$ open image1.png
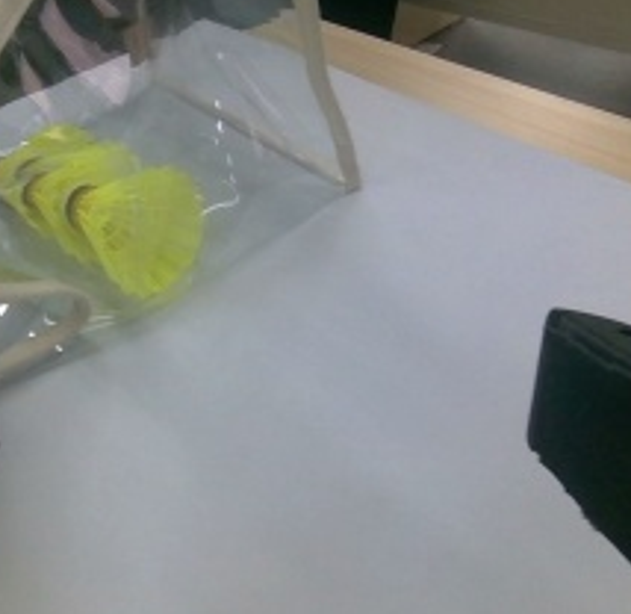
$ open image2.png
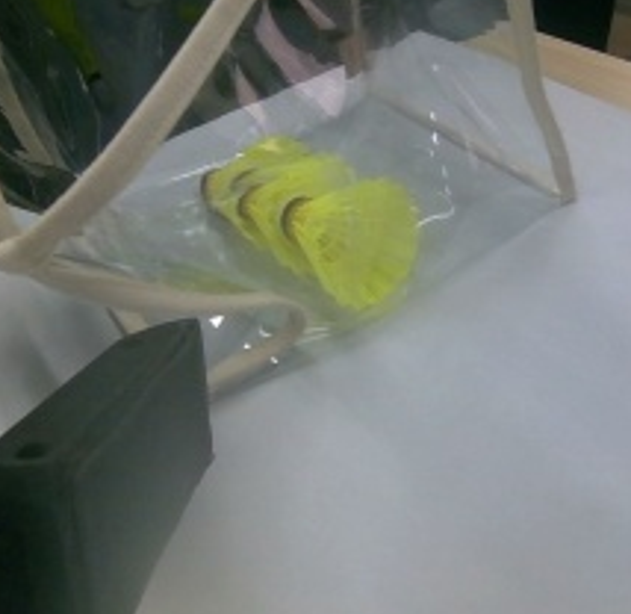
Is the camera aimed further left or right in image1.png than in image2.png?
right

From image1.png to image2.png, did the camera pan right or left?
left

